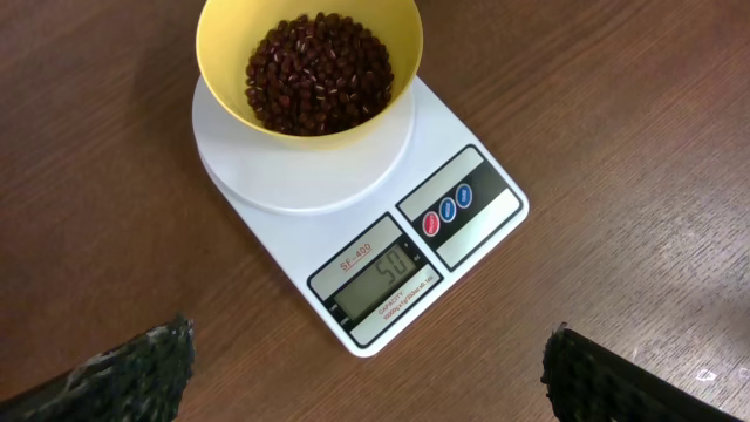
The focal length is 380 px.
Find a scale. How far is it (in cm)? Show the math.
Location: (376, 216)
Opposite edges: (260, 239), (432, 93)
Size in pixels = sqrt((432 - 260)^2 + (239 - 93)^2) = 226 px
Physical size: about 15.0 cm
Distance from the camera = focal length * physical size / size in pixels = 380 * 15.0 / 226 = 25.2 cm
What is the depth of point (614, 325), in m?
0.251
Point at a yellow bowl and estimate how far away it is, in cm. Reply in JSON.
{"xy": [236, 22], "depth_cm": 21.9}
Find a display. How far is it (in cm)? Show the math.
Location: (373, 285)
Opposite edges: (344, 310), (407, 255)
Size in pixels = sqrt((407 - 344)^2 + (310 - 255)^2) = 84 px
Physical size: about 5.1 cm
Distance from the camera = focal length * physical size / size in pixels = 380 * 5.1 / 84 = 23.1 cm
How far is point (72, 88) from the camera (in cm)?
28.4
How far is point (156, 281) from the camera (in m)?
0.253
